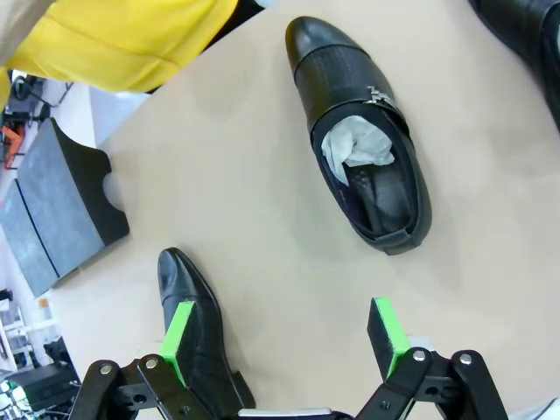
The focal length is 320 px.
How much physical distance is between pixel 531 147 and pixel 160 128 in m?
0.491

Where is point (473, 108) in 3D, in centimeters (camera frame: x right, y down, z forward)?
(19.8, -11.1, 26.9)

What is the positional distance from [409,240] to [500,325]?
16.9 cm

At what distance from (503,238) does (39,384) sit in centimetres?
295.2

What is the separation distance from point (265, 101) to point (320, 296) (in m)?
0.243

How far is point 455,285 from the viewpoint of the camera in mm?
289

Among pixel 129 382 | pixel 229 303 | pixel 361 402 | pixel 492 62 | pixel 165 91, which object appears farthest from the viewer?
pixel 165 91

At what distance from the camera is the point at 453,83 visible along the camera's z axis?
275 mm

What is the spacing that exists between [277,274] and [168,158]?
236 millimetres

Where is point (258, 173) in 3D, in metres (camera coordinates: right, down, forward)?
(-0.026, -0.052, 0.383)

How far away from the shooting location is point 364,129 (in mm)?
257

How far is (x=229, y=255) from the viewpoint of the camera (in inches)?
16.09

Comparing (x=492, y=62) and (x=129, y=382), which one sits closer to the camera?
(x=129, y=382)

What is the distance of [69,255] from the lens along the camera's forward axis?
0.493 m

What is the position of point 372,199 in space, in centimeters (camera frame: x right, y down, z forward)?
(8.6, -1.6, 28.7)

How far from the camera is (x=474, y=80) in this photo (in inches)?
10.41

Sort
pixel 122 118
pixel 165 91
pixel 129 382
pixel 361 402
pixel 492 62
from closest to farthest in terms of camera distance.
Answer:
pixel 129 382 < pixel 492 62 < pixel 361 402 < pixel 165 91 < pixel 122 118

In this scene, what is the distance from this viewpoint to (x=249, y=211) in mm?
391

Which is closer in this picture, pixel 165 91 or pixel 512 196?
pixel 512 196

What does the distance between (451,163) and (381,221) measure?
100 mm

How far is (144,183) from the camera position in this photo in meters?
0.474

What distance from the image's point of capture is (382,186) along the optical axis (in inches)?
11.27

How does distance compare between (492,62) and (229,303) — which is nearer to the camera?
(492,62)
